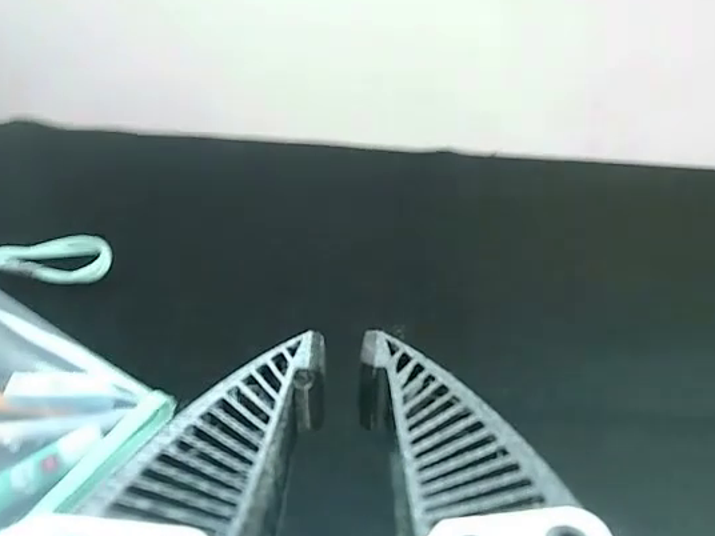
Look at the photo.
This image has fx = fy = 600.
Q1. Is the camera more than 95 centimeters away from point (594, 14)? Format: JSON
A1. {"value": false}

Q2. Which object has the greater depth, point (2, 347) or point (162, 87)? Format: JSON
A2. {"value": "point (162, 87)"}

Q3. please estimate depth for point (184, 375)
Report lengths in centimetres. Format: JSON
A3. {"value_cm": 39.3}

